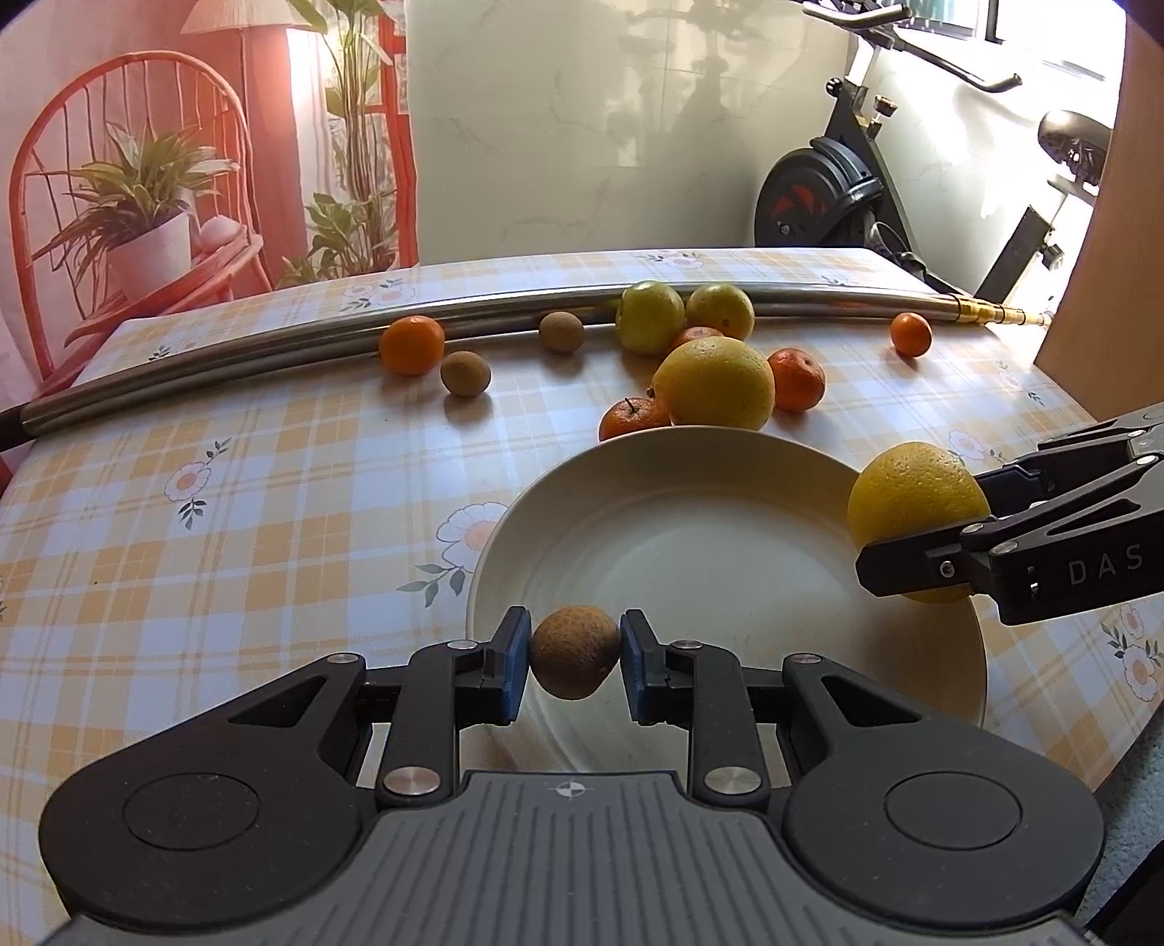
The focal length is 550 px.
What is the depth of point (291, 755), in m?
0.06
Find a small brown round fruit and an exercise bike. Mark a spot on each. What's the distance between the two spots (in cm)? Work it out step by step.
Small brown round fruit: pixel (575, 645), depth ~ 13.6 cm
Exercise bike: pixel (830, 192), depth ~ 104.3 cm
Gap across the image ~ 96.7 cm
Depth gap = 104.3 - 13.6 = 90.7 cm
Straight-line distance = sqrt(gap across the image**2 + depth gap**2) = sqrt(96.7**2 + 90.7**2) = 132.6 cm
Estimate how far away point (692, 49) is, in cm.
107.8
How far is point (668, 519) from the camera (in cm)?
23.5
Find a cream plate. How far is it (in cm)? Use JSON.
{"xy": [717, 530], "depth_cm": 23.2}
